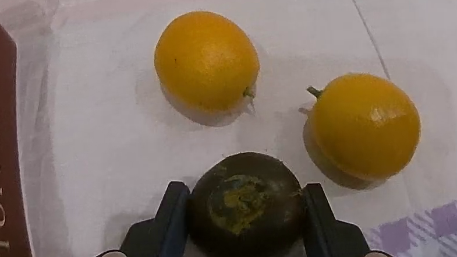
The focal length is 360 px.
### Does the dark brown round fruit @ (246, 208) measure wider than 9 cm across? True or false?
False

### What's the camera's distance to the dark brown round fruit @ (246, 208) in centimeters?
The dark brown round fruit @ (246, 208) sits about 10.2 cm away.

